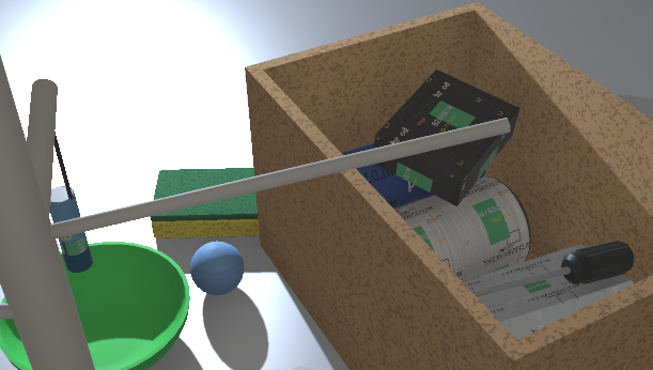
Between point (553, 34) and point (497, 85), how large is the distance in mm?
349

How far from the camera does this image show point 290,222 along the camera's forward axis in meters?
0.610

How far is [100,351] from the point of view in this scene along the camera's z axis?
23.91 inches

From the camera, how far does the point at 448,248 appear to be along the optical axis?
597 mm

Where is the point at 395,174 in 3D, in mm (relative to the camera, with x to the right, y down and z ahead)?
(51, -7, 614)

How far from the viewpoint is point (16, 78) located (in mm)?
909

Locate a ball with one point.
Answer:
(217, 267)

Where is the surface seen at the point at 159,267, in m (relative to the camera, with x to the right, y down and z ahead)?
(-0.127, 0.063, 0.640)

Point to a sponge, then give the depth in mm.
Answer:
(207, 215), 690 mm

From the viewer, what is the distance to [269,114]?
576 millimetres

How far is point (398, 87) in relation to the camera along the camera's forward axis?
2.167 ft

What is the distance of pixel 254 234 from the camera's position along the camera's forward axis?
704 millimetres

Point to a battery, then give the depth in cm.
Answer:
[75,243], 44.9 cm

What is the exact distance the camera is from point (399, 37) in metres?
0.633
